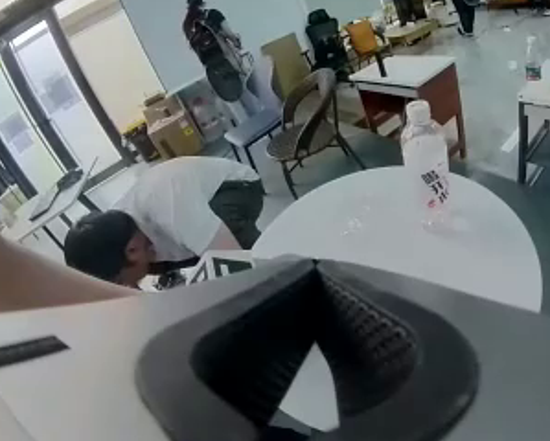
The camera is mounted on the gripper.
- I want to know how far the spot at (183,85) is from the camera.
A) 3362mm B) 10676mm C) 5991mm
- A)
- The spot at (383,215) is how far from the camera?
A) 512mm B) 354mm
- A)
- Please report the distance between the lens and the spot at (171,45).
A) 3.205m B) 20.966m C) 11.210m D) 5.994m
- A)
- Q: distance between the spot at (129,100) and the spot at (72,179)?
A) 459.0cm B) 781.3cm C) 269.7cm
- C)
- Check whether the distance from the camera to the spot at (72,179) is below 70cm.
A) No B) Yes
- A)
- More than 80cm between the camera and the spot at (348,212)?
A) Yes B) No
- B)
